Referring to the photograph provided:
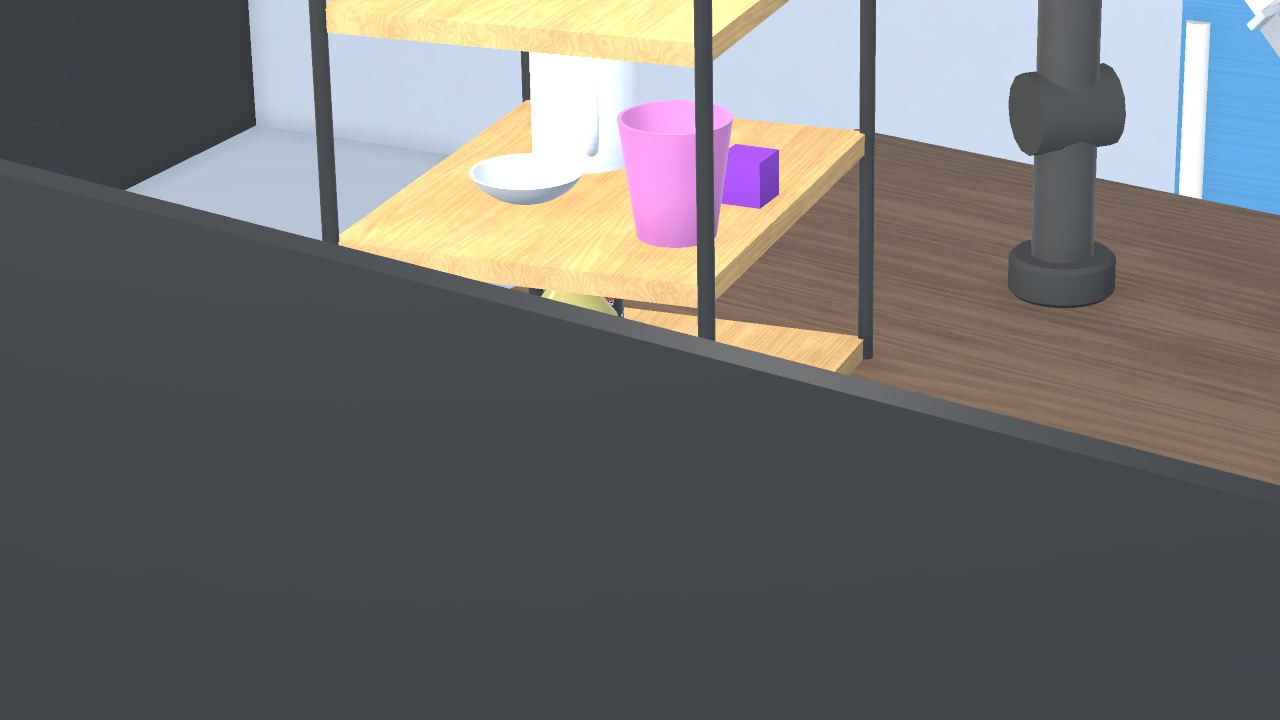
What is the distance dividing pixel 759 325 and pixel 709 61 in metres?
0.511

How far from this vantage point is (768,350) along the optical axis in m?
2.658

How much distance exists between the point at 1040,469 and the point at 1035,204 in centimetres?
124.5

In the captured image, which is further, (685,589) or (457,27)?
(457,27)

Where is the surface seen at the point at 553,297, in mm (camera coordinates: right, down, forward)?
(-64, -46, 2436)

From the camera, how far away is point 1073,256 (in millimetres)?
2781

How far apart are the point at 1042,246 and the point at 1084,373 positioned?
17.8cm

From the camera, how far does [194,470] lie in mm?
1935

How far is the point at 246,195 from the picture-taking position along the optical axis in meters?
5.761

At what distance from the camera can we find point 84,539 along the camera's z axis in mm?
2018

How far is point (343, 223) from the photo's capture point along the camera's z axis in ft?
18.419

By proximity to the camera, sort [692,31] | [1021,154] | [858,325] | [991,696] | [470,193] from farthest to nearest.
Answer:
1. [1021,154]
2. [858,325]
3. [470,193]
4. [692,31]
5. [991,696]

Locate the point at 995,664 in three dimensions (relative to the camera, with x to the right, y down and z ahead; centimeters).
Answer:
(17.5, 15.0, 161.4)

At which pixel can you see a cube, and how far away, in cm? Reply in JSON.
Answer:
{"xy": [751, 176], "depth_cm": 244.1}

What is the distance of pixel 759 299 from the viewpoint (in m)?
2.814

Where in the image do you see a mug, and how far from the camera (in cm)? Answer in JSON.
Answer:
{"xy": [581, 107], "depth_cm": 251.1}

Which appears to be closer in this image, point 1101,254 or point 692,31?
point 692,31

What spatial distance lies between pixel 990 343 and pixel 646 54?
574mm

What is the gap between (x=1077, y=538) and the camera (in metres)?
1.560
